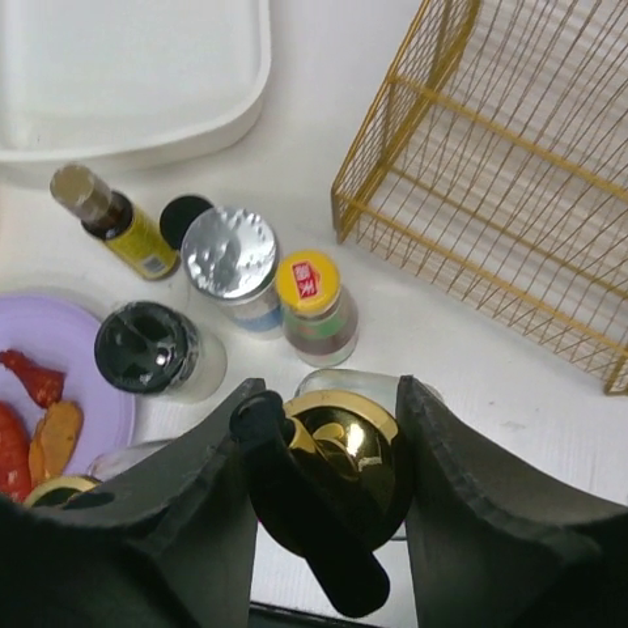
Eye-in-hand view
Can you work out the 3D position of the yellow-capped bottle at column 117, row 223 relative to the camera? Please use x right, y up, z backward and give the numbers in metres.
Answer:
(-0.148, 0.065, -0.381)
